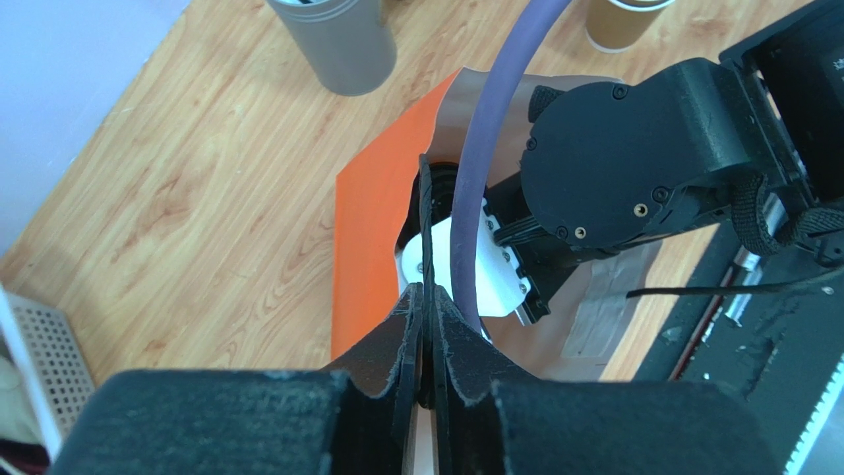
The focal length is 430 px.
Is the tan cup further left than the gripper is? No.
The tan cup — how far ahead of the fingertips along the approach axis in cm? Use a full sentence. The remaining forward travel before the fingers are even with the tan cup is 36.7 centimeters.
